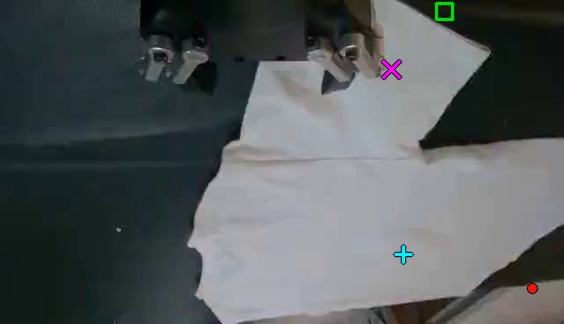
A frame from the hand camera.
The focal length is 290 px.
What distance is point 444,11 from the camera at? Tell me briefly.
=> From the viewpoint of this photo, point 444,11 is 0.22 m away.
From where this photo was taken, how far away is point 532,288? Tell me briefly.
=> The z-distance from the camera to point 532,288 is 0.76 m.
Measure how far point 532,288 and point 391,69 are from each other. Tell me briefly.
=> A straight line from point 532,288 to point 391,69 would be 0.89 m long.
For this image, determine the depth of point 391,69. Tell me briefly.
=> Looking through the camera, point 391,69 is about 0.24 m away.
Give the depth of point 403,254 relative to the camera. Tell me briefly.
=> Point 403,254 has a depth from the camera of 0.49 m.
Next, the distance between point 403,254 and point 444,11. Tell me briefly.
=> In the real scene, point 403,254 and point 444,11 are separated by 0.39 m, point to point.
